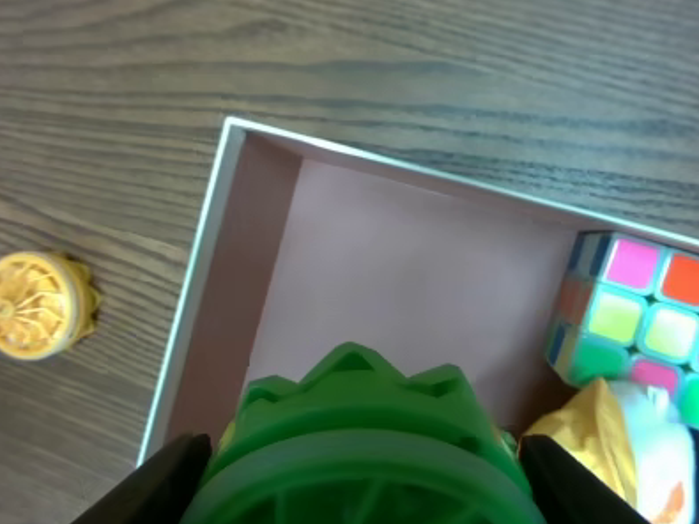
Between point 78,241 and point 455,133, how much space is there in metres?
0.195

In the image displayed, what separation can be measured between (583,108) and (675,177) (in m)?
0.049

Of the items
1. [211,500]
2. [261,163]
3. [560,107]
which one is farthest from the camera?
[560,107]

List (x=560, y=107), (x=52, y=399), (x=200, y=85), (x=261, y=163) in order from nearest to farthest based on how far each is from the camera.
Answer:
1. (x=261, y=163)
2. (x=560, y=107)
3. (x=200, y=85)
4. (x=52, y=399)

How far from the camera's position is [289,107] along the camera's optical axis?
0.893 ft

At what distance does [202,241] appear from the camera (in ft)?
0.608

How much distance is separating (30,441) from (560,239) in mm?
286

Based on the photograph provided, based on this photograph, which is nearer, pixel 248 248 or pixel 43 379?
pixel 248 248

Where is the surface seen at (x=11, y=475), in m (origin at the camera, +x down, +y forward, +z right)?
(0.113, 0.307, -0.180)

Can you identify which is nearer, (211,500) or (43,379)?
(211,500)

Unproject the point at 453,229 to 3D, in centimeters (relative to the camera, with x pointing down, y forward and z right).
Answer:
(-1.5, 26.0, 4.8)

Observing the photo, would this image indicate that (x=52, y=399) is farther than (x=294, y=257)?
Yes

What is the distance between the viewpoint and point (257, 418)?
0.273 ft

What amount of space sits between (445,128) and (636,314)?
0.380 feet

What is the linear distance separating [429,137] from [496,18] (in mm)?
60

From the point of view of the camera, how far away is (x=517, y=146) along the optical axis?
0.254 meters

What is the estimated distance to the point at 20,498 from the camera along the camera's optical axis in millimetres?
306

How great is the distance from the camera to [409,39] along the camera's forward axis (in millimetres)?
261

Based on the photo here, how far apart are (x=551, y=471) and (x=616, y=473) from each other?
9.7 centimetres

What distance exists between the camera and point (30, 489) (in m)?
0.305

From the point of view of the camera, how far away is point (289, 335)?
275 millimetres

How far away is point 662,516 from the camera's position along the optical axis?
6.50 inches

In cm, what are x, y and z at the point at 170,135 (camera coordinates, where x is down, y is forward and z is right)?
(-6.2, 28.3, -8.8)
